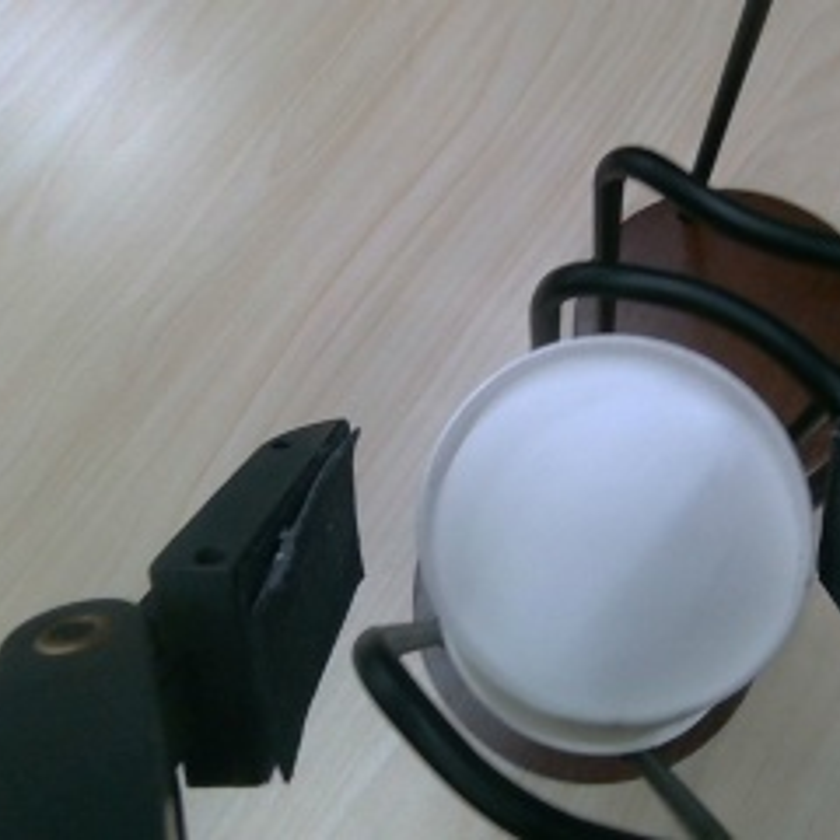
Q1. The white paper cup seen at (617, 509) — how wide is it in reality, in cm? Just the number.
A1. 5.1

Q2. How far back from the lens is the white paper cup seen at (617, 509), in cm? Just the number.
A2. 8.7

